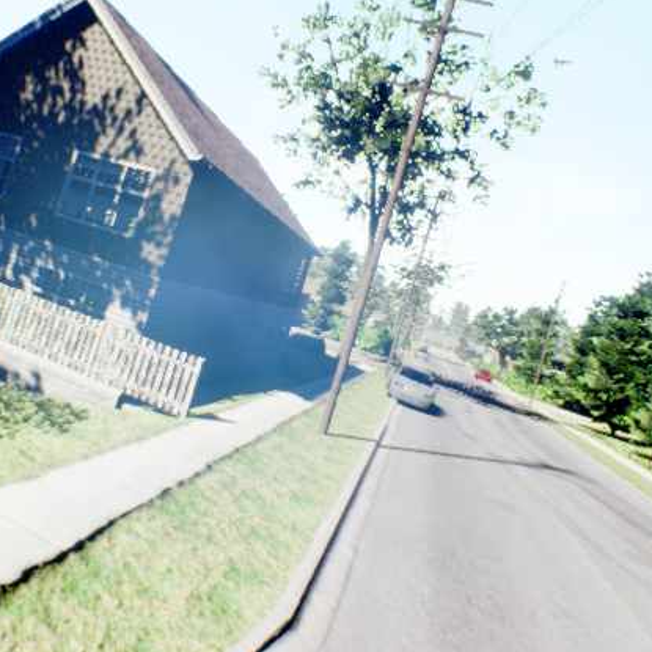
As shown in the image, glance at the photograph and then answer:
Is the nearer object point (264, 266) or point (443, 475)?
point (443, 475)

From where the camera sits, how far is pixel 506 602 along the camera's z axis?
7.58 metres

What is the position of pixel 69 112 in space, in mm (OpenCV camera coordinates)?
(-7829, -6512, 13827)

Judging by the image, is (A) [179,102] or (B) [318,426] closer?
(B) [318,426]

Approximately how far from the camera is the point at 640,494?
66.5 feet

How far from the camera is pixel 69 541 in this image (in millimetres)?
4963

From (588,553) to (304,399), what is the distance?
8009 millimetres

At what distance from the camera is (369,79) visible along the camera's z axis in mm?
27844

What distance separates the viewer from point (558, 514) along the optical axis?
13.4 meters

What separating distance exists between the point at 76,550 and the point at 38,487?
1.23 m

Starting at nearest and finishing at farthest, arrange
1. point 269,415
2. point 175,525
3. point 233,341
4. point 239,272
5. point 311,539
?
point 175,525, point 311,539, point 269,415, point 239,272, point 233,341

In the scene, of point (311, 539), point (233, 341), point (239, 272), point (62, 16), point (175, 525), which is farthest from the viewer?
point (233, 341)

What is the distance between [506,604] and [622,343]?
4157 cm

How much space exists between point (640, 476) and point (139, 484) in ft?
80.2

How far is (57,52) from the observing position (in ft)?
45.9

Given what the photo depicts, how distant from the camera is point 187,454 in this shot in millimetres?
8281

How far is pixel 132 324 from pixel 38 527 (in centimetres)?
884

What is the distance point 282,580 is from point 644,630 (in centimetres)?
576

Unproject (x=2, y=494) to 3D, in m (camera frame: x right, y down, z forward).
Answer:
(-3.49, 1.79, 5.26)

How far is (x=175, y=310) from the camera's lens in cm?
1454

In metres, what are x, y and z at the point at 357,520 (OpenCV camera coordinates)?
(0.42, 3.01, 8.50)

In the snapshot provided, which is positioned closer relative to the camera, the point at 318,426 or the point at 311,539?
the point at 311,539

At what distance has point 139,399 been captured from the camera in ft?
46.2
